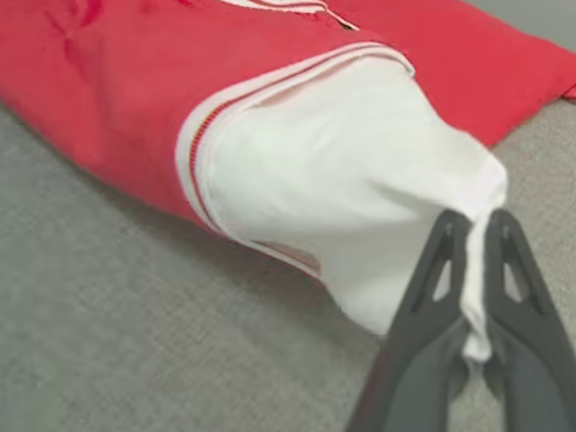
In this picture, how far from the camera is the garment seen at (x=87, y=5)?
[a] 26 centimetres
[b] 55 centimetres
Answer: [a] 26 centimetres
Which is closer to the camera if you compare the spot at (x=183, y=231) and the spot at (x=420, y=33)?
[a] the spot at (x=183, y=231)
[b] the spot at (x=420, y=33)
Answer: [a] the spot at (x=183, y=231)
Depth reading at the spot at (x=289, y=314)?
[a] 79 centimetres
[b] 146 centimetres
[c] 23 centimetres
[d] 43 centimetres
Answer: [c] 23 centimetres
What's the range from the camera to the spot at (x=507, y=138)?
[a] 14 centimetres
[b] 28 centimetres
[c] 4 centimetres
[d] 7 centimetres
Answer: [b] 28 centimetres
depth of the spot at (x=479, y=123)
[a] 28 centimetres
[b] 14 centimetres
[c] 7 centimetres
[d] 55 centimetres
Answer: [a] 28 centimetres
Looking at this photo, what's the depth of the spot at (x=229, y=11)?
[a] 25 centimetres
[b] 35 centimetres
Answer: [a] 25 centimetres
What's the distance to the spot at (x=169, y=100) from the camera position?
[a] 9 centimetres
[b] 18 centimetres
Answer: [b] 18 centimetres
